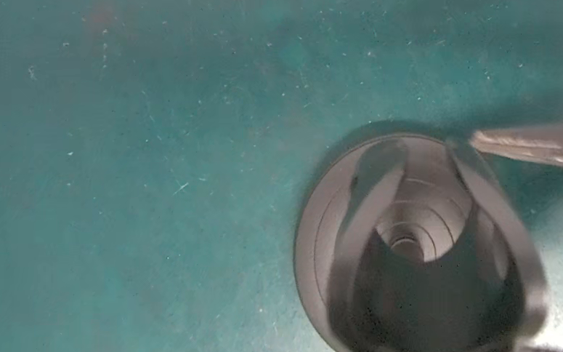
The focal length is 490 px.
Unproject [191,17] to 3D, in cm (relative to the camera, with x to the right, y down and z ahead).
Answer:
(-4.7, -8.3, 28.5)

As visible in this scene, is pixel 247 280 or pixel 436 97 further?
pixel 247 280

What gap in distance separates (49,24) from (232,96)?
105mm

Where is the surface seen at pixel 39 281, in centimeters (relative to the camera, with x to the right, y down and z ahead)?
(-11.5, 4.6, 30.3)

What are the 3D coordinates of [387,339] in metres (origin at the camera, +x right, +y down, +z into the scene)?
(0.019, 0.026, 0.087)

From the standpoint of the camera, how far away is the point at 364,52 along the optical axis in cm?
26.5

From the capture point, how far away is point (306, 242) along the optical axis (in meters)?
0.273

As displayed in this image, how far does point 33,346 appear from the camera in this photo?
305mm

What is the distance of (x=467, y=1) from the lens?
0.828 feet

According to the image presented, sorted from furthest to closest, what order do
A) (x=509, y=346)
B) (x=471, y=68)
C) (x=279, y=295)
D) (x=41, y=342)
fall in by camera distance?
1. (x=41, y=342)
2. (x=279, y=295)
3. (x=471, y=68)
4. (x=509, y=346)

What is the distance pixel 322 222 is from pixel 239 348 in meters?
0.072

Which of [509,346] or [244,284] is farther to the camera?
[244,284]

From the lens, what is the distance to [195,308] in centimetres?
28.8

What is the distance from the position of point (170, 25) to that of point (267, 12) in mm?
53

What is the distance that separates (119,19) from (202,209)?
0.107 meters

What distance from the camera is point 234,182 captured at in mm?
282

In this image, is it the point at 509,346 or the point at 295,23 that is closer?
the point at 509,346

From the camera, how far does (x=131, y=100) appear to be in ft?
0.959

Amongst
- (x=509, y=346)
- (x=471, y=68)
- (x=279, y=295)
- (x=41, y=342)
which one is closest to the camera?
(x=509, y=346)

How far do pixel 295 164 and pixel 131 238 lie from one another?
0.090 meters

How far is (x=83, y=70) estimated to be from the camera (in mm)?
297

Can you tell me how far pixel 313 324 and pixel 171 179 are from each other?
0.103 metres

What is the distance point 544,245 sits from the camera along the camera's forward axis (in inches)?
9.77
